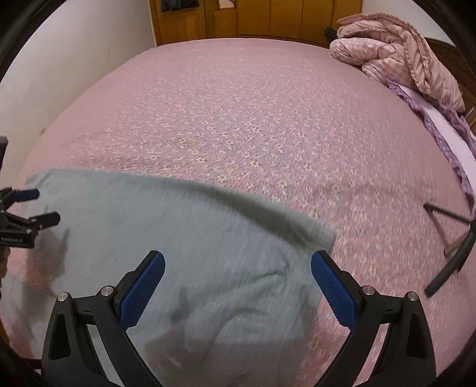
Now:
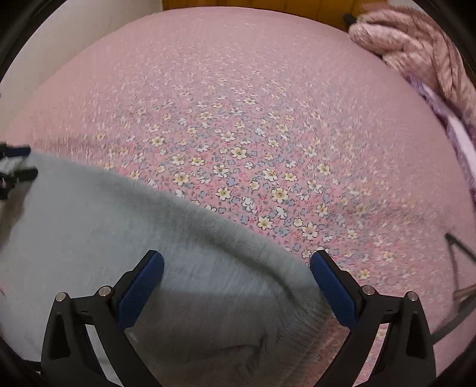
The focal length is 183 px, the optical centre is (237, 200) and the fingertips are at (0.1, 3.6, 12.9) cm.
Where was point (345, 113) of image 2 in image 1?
[322, 129]
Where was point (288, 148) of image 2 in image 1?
[284, 158]
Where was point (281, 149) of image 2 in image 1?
[279, 159]
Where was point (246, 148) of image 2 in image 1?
[258, 161]
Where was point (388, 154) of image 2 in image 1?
[357, 152]
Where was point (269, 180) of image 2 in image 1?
[275, 176]
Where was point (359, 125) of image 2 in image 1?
[333, 135]
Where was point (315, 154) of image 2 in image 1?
[302, 159]
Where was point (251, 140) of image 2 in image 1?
[260, 156]
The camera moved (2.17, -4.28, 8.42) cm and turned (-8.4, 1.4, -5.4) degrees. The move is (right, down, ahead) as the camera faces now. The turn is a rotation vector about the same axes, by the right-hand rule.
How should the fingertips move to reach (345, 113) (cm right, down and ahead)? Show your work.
In image 1: (322, 129)
Lens distortion: too large to triangulate
Estimated depth ~ 18.2 cm
Right of the camera ~ 13.6 cm
Down from the camera ~ -11.0 cm
Offset = (right, down, depth) - fingertips = (13.6, -11.0, 18.2) - (0.1, 3.6, 12.9) = (13.5, -14.6, 5.3) cm
Between the fingers? no
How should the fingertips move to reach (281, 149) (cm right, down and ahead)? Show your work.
In image 1: (279, 159)
Lens distortion: small
Corrected for the turn = (279, 159) rotated by (8.4, -1.4, 5.4) degrees = (281, 134)
Disparity in y = 134 - 149 = -15 px
Pixels from centre = 134 - 200 = -66 px
Depth = (focal length * move down - pixels from centre * move ahead) / disparity = (183 * (-4.28) - (-66) * 8.42) / (-15) = (-783.24 - (-555.72)) / (-15) = -227.52 / (-15) = 15.2 cm
Right of the camera ~ 3.8 cm
Down from the camera ~ -4.4 cm
Offset = (right, down, depth) - fingertips = (3.8, -4.4, 15.2) - (0.1, 3.6, 12.9) = (3.7, -8.0, 2.3) cm
Between the fingers? no
